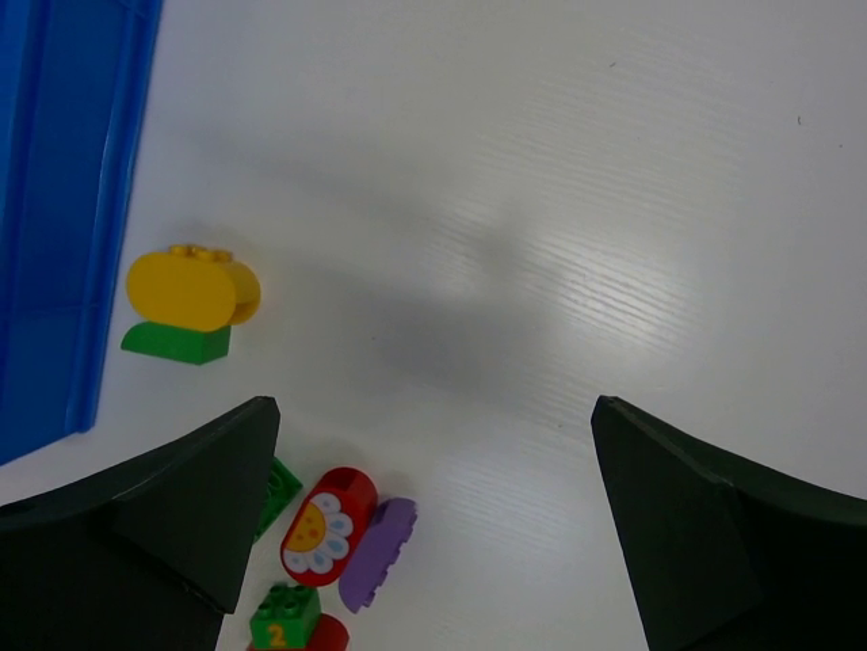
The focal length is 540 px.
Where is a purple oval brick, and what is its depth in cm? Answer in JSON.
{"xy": [389, 529], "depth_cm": 29.4}
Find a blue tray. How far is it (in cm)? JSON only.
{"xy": [76, 57], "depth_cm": 25.0}
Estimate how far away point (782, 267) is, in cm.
28.3
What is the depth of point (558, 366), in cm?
30.2
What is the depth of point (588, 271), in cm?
29.3
